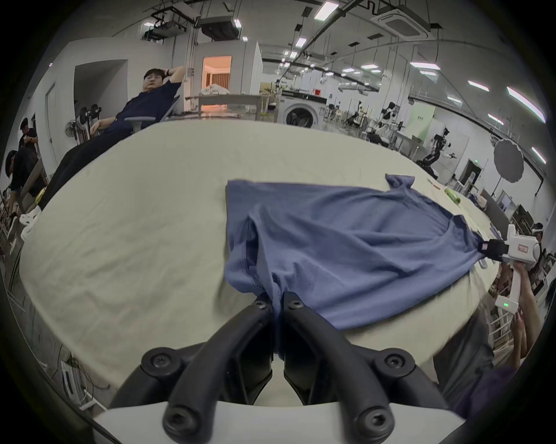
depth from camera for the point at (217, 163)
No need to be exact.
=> Looks like 38 cm.
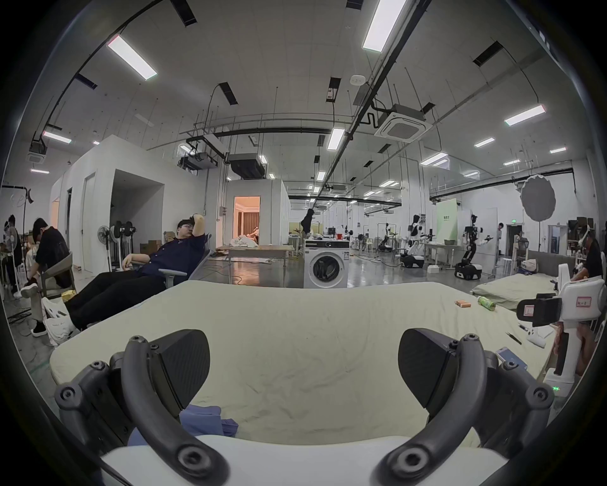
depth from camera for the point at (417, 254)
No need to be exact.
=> Looks like 483 cm.
